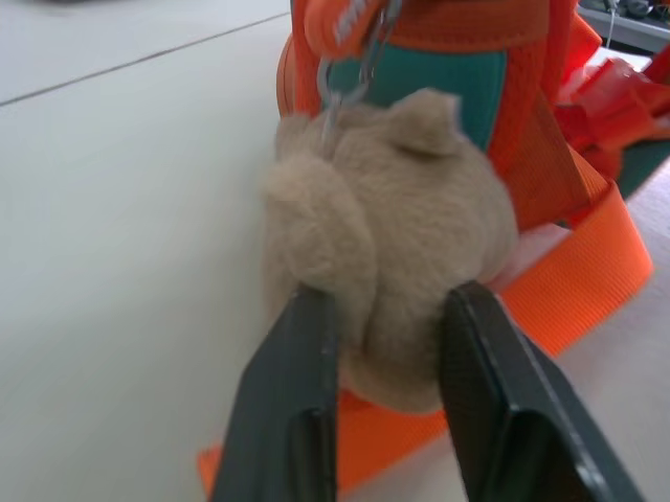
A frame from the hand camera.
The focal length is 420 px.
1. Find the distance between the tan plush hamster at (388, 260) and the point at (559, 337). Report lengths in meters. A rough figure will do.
Roughly 0.08 m in a straight line.
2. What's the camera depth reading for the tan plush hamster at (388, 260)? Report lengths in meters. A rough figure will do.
0.08 m or so.
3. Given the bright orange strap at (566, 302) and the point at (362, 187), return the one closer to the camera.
The point at (362, 187) is closest.
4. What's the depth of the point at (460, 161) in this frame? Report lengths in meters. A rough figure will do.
The camera is 0.09 m from the point at (460, 161).
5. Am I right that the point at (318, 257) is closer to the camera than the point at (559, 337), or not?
yes
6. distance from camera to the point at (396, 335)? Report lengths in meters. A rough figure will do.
Estimated at 0.08 m.
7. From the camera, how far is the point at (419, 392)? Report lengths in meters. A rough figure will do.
The depth is 0.09 m.
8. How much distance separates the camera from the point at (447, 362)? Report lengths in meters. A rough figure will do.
Depth: 0.08 m.
